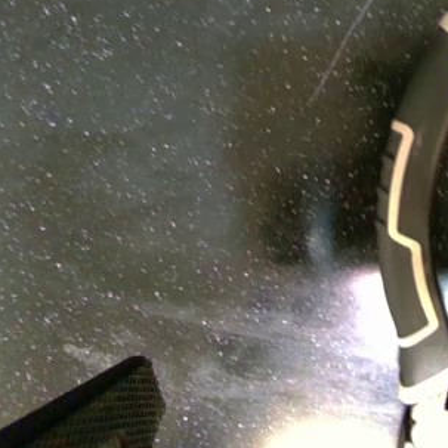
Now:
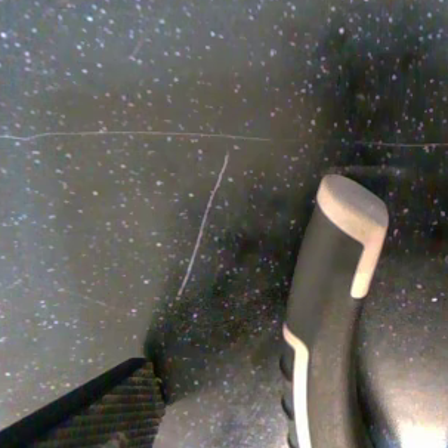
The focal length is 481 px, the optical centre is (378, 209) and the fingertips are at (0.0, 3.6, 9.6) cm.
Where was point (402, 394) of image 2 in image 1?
out of view
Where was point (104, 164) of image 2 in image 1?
out of view
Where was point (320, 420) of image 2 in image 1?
[410, 196]
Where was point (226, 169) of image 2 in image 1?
[369, 6]
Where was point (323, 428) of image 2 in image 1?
[410, 204]
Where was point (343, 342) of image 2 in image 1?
[440, 133]
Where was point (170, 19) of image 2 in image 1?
out of view
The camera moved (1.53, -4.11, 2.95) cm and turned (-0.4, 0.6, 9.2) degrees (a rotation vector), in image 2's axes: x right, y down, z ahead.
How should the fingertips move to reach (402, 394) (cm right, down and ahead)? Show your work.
Same point in image 1: out of view, so can't triangulate
Depth by eye ≈ 9.9 cm
Right of the camera = (x - centre x) * depth / focal length = (402 - 378) * 9.9 / 481 = 0.5 cm
Down from the camera = (y - centre y) * depth / focal length = (394 - 209) * 9.9 / 481 = 3.8 cm
Offset = (right, down, depth) - fingertips = (0.5, 3.8, 9.9) - (0.0, 3.6, 9.6) = (0.5, 0.2, 0.3) cm
Between the fingers? yes
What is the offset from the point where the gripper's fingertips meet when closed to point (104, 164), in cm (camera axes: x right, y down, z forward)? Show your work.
Same point in image 1: out of view, so can't triangulate
Depth by eye ≈ 8.3 cm
Right of the camera = (x - centre x) * depth / focal length = (104 - 378) * 8.3 / 481 = -4.7 cm
Down from the camera = (y - centre y) * depth / focal length = (164 - 209) * 8.3 / 481 = -0.8 cm
Offset = (right, down, depth) - fingertips = (-4.7, -0.8, 8.3) - (0.0, 3.6, 9.6) = (-4.7, -4.4, -1.3) cm
Between the fingers? no
